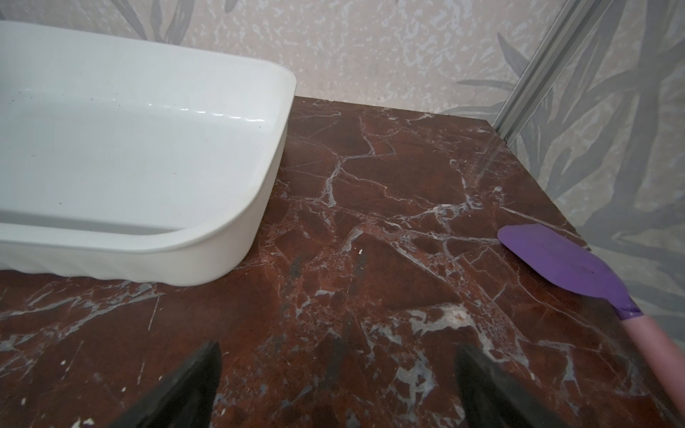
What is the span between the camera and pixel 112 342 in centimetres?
14.7

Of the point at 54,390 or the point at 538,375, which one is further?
the point at 538,375

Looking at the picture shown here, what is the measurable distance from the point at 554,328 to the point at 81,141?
0.47m

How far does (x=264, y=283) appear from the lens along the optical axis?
0.18 metres

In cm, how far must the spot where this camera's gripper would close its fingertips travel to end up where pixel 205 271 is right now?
9.7

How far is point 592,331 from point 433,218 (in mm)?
144

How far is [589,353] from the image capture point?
0.18 metres

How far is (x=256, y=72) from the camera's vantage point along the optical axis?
0.28 m

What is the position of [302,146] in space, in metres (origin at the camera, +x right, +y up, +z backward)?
(-0.040, 0.081, -0.303)

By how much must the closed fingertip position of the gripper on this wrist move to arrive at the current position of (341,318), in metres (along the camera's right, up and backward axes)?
(0.004, -0.019, -0.079)

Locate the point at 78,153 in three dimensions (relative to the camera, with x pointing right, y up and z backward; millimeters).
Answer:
(-259, 58, -242)

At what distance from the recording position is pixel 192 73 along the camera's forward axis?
0.945ft

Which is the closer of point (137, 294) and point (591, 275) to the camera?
point (137, 294)

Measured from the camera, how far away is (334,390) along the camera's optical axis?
0.15 metres

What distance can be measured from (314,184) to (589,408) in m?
0.26

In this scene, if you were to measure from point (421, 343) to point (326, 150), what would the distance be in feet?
0.73

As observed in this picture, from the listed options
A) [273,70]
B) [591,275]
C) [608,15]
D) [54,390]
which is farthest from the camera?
[608,15]

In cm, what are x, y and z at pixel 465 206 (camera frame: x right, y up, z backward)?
(14.7, 1.0, -26.9)

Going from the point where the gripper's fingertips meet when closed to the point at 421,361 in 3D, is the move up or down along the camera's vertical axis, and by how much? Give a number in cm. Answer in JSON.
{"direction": "down", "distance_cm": 4.1}

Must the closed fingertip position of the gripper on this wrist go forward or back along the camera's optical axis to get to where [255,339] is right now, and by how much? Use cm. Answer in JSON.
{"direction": "forward", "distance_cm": 6.3}

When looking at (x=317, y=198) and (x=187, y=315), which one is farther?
(x=317, y=198)

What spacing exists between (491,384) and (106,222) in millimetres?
269

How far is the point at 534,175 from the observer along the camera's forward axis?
39.1 centimetres

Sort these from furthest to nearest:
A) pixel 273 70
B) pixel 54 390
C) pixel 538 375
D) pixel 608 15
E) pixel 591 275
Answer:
pixel 608 15, pixel 273 70, pixel 591 275, pixel 538 375, pixel 54 390

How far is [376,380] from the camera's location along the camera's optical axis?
15.2 cm

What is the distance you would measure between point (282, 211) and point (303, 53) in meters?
0.28

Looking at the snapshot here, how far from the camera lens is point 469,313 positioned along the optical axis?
0.19 meters
